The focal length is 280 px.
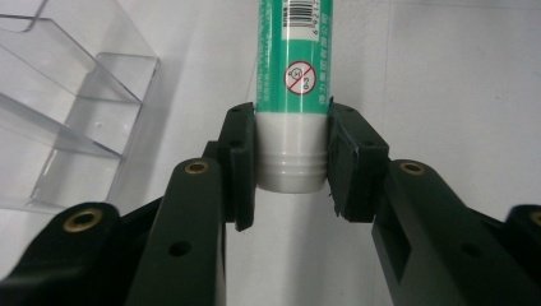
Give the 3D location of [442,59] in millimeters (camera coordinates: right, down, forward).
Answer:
(117, -64, 188)

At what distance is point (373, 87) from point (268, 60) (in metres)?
0.13

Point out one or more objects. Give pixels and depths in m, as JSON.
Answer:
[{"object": "organizer", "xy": [70, 109], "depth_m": 0.210}]

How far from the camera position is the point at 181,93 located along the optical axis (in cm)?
20.2

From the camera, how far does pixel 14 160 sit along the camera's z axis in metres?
0.20

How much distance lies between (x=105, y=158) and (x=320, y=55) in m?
0.18

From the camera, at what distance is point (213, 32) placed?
0.22 meters

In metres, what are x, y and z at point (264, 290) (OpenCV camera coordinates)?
(-0.003, 0.076, 0.152)

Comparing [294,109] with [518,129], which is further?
[518,129]

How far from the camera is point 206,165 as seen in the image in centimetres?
7.2

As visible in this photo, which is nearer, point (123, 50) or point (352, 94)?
point (352, 94)

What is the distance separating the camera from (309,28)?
0.08m

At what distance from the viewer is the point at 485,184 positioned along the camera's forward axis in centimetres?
15.7

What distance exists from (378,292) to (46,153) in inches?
9.34

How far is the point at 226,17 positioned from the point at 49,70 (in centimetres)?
13.1

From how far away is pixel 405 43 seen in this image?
0.640ft

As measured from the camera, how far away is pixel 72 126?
20.4cm
